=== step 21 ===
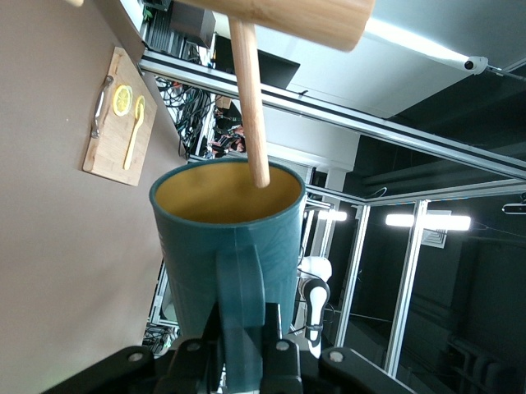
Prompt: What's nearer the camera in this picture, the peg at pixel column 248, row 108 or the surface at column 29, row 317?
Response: The peg at pixel column 248, row 108.

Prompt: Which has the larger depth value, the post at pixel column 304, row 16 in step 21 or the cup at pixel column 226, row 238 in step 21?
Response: The cup.

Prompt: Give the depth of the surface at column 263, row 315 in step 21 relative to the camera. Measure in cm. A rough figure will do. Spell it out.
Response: Thirteen centimetres.

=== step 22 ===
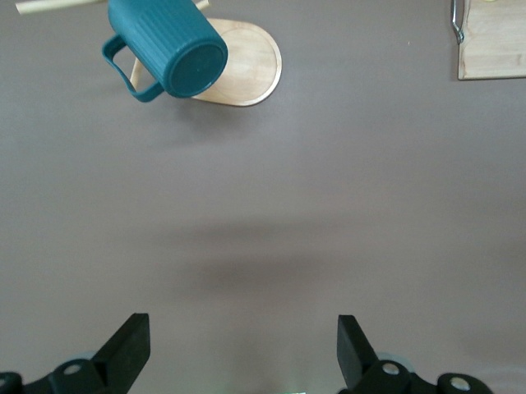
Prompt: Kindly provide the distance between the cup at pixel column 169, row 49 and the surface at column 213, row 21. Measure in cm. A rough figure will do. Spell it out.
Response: Thirty centimetres.

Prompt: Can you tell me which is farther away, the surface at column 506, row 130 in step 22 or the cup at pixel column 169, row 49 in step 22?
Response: The surface at column 506, row 130 in step 22.

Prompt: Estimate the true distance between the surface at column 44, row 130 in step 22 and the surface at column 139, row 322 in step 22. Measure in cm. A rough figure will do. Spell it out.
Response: Fifty-seven centimetres.

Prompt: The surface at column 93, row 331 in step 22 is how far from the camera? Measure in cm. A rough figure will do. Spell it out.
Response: Sixty-three centimetres.

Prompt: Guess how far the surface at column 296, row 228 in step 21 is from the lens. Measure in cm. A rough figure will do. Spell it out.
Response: Sixteen centimetres.

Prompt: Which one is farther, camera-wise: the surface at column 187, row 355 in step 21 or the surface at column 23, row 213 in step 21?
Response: The surface at column 23, row 213 in step 21.

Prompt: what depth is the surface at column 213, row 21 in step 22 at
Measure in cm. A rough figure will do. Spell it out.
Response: Fifty-four centimetres.

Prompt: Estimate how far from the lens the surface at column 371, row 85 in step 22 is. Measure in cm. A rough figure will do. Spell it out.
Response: Fifty-seven centimetres.

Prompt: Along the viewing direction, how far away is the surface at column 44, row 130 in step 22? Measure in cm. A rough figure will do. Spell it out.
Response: Fifty-six centimetres.

